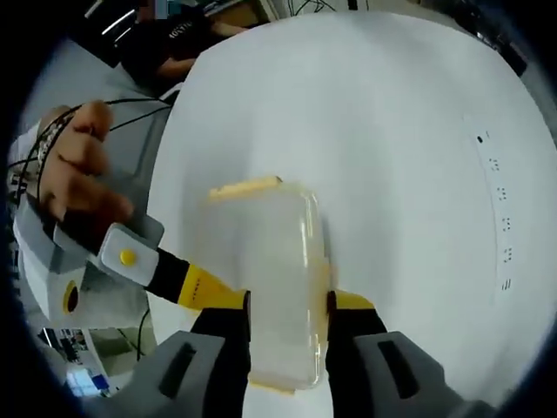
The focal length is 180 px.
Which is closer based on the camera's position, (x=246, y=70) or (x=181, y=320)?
(x=181, y=320)

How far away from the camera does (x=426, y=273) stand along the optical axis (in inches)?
5.67

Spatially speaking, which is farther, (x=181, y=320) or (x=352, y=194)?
(x=181, y=320)

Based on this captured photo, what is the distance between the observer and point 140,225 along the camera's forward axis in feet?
0.29

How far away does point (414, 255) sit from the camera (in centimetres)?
15.3

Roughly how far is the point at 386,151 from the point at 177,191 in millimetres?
310

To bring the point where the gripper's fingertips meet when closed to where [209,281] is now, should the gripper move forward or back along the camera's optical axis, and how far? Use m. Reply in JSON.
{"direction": "back", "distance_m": 0.023}

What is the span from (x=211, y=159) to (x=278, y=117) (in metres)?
0.12

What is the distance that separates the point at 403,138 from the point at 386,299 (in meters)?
0.18

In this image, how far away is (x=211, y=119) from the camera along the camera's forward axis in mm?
277

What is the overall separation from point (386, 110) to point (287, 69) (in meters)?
0.18

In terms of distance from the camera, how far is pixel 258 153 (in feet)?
0.76

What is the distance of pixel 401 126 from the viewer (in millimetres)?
179

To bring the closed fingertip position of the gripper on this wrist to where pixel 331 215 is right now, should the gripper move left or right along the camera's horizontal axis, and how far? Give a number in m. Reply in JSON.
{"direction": "right", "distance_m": 0.036}

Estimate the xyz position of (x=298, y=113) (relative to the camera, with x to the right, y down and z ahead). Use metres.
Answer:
(0.016, -0.133, 0.225)

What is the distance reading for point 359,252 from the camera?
0.17 meters

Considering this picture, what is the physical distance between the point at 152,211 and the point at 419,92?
0.50 meters

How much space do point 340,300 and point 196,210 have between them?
0.23m

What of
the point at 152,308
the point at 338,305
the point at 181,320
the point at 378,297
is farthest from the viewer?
the point at 152,308

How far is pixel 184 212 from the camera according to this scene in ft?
0.83

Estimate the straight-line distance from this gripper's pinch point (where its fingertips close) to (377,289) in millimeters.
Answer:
91

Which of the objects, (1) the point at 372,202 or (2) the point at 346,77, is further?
(2) the point at 346,77

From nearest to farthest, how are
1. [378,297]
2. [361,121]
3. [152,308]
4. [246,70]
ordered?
[378,297] → [361,121] → [152,308] → [246,70]

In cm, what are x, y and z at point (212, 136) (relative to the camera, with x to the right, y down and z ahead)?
(-12.0, -12.3, 26.6)

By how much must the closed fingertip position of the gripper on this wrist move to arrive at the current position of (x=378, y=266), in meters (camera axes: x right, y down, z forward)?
(0.082, 0.000, 0.036)

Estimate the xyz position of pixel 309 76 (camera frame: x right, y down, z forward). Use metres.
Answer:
(0.037, -0.216, 0.234)

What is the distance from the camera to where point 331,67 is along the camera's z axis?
226 mm
